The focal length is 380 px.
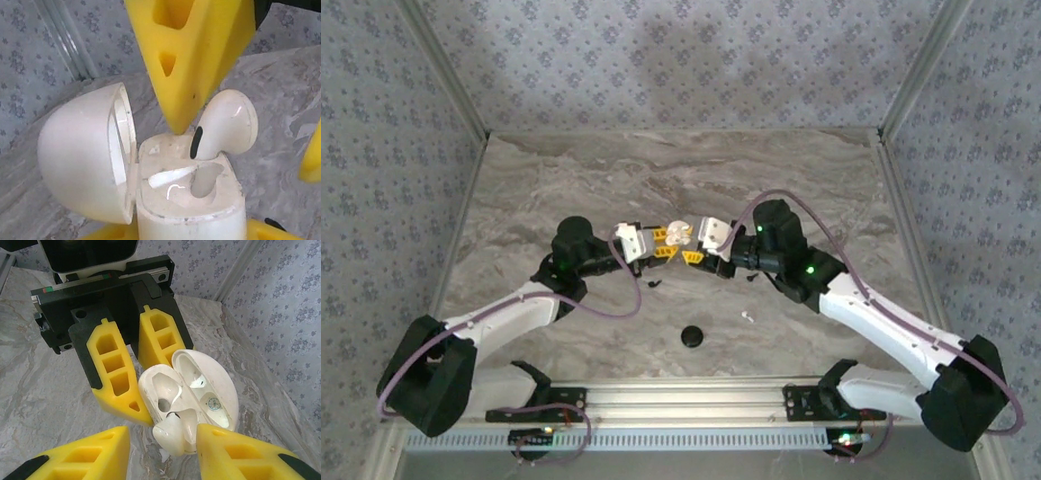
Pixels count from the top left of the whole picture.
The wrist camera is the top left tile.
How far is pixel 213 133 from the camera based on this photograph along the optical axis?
3.32 inches

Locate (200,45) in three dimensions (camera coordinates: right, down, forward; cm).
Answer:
(1.0, -1.9, 9.6)

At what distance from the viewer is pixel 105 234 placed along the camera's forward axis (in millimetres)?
80

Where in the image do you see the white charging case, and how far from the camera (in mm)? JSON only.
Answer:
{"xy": [191, 227], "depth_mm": 61}

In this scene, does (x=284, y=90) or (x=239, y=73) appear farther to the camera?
(x=239, y=73)

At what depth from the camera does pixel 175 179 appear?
0.076 m

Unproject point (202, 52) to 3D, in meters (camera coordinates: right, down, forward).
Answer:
(0.011, -0.018, 0.098)

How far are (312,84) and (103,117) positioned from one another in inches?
20.07

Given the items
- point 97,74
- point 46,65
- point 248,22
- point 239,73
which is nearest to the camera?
point 248,22

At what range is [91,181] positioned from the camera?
64mm

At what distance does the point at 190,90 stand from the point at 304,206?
1.016ft

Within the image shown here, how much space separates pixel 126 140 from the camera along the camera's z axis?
81 mm

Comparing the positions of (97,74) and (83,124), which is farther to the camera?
(97,74)

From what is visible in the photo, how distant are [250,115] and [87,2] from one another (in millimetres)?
779

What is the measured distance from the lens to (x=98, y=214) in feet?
0.230

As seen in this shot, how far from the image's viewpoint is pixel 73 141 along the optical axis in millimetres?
65

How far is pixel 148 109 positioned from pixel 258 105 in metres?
0.186

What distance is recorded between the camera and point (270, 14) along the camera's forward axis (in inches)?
27.08
